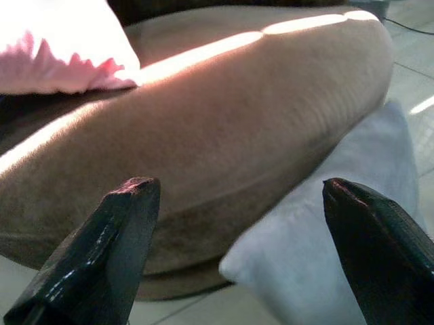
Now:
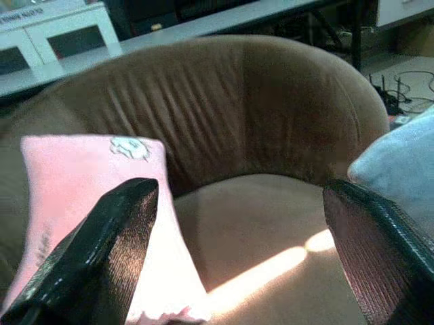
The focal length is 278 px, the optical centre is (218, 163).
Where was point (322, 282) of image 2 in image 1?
[279, 52]
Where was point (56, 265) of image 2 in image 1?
on the gripper
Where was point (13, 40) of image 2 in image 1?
out of view
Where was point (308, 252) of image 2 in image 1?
[266, 34]
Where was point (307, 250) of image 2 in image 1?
[264, 33]
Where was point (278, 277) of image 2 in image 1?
[228, 51]
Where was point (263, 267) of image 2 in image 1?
[212, 46]
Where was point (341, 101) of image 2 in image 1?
out of view
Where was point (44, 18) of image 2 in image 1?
out of view
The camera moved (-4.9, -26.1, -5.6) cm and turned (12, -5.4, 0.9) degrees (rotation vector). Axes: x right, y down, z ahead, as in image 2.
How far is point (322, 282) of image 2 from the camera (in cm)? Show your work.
In image 1: (279, 52)
Lens distortion: small
Corrected for the turn = (279, 52) rotated by (-12, 5.4, -0.9) degrees = (301, 112)
Parallax in y = 112 − 282 = -170 px
Pixels from centre = 112 − 163 = -51 px
Depth = (focal length × move down − pixels from centre × move ahead) / parallax = (278 × (-26.1) − (-51) × (-5.6)) / (-170) = (-7255.8 − 285.6) / (-170) = -7541.4 / (-170) = 44.4 cm
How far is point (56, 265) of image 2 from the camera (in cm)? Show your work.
In image 1: it moves with the camera, so can't triangulate
Depth by eye ≈ 5.8 cm
